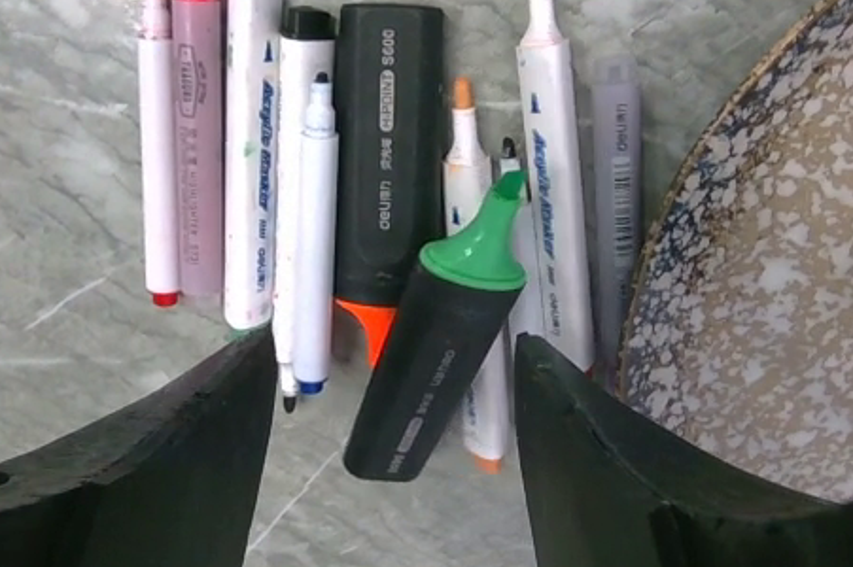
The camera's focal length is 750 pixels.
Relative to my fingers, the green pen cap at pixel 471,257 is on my right.
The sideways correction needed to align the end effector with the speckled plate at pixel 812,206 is 10cm right.
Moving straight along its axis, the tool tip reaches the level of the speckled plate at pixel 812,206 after 5cm.
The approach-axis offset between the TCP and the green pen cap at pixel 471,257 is 3cm.
